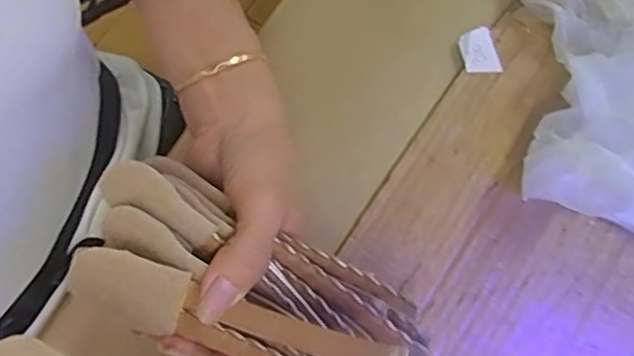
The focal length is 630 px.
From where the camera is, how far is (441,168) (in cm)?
36.0

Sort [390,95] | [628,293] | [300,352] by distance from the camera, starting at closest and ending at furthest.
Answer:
[300,352]
[628,293]
[390,95]

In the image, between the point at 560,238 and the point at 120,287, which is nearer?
the point at 120,287

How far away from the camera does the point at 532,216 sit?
0.348 meters

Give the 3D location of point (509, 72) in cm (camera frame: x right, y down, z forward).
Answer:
(11.6, -6.4, 36.9)

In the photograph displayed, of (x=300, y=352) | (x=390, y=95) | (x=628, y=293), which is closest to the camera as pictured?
(x=300, y=352)

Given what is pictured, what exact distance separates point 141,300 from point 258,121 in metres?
0.099

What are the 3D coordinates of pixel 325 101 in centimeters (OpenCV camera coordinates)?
(0.6, -4.7, 38.3)

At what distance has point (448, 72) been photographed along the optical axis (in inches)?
14.95

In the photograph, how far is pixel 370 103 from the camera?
379 millimetres

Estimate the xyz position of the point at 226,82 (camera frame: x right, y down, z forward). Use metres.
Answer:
(-0.045, -0.049, 0.326)

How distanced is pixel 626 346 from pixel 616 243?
2.21 inches

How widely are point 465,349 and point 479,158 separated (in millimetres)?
107

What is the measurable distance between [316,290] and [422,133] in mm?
125

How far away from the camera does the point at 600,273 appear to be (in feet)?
1.106

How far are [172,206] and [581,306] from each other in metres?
0.223

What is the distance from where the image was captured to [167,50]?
0.339m

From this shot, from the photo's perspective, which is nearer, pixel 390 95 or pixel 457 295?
pixel 457 295

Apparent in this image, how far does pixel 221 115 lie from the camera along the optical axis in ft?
1.050

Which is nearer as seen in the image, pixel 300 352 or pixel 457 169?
pixel 300 352

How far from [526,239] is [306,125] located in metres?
0.144

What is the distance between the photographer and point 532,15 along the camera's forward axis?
0.375 meters

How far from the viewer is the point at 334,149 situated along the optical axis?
1.216 ft
